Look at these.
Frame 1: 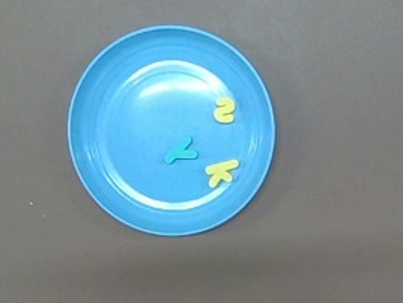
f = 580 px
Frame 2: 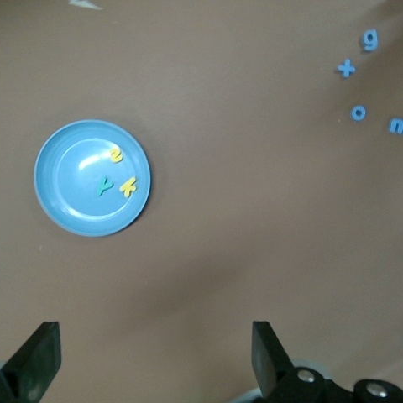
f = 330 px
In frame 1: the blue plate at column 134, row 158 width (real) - 19.9 centimetres
